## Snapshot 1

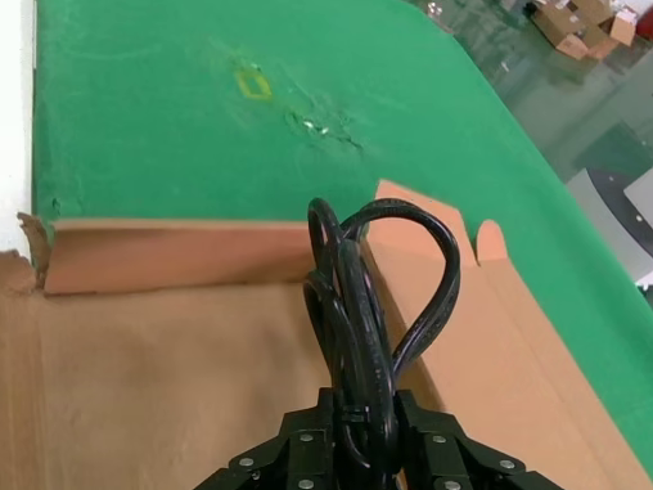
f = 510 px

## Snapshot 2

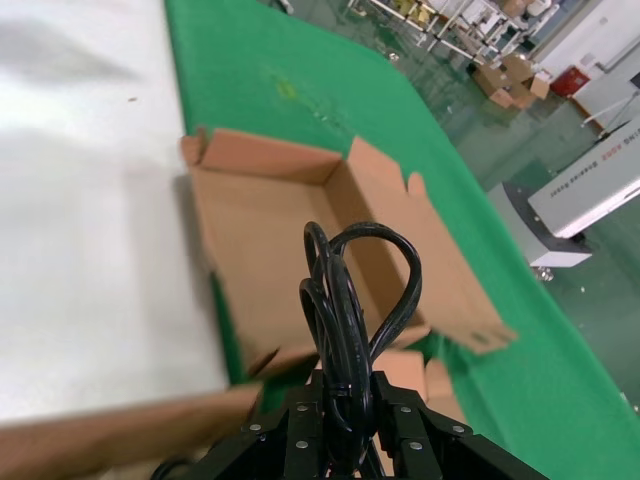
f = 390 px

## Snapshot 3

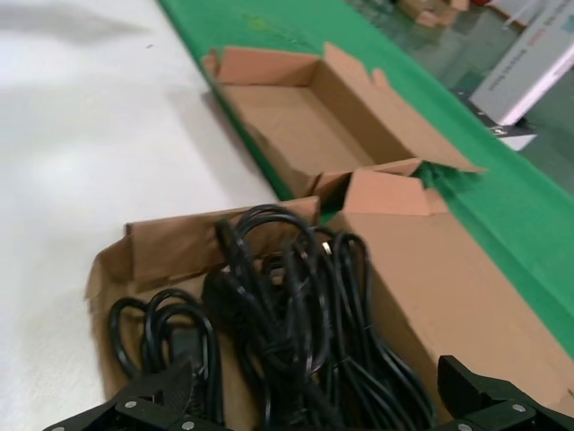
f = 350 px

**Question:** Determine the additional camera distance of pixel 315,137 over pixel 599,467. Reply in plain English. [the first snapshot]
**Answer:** Subtracting the depth of pixel 599,467 from that of pixel 315,137 gives 3.4 inches.

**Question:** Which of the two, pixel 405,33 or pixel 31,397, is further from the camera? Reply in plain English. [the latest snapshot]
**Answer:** Of pixel 405,33 and pixel 31,397, the one with the larger depth is pixel 405,33.

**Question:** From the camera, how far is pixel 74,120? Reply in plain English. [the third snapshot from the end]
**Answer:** Pixel 74,120 appears at a camera distance of 13.1 inches.

